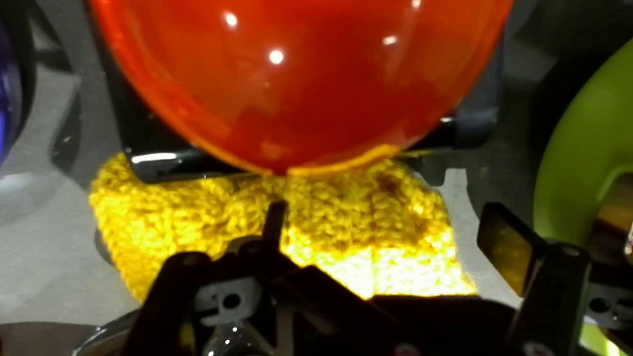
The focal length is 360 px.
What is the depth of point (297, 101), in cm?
7.4
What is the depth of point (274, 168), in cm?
8.5
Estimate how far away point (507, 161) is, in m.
0.197
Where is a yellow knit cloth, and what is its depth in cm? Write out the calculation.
Pixel: (368, 230)
Edge pixels: (98, 227), (449, 223)
Span in pixels = sqrt((449 - 98)^2 + (227 - 223)^2) = 351 px
Real span: about 15.0 cm
Distance from the camera = focal length * real span / span in pixels = 360 * 15.0 / 351 = 15.4 cm
